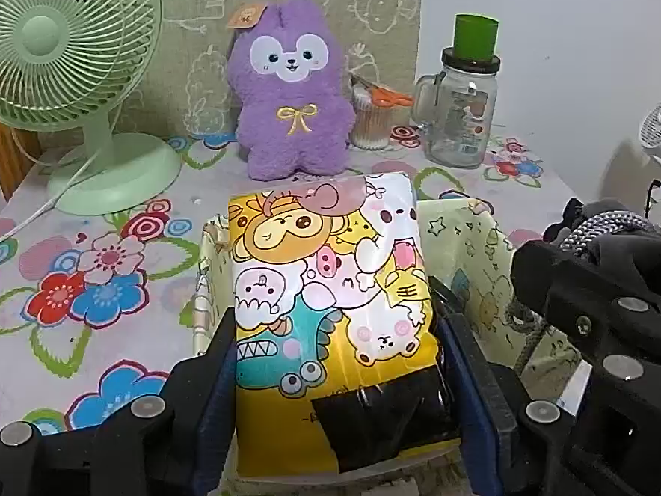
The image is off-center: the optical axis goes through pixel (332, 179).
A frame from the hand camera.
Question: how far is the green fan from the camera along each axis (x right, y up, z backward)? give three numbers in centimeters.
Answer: [-23.6, 15.0, -29.9]

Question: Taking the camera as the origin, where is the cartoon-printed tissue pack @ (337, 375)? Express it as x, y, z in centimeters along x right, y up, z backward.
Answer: [-0.1, -3.8, -9.5]

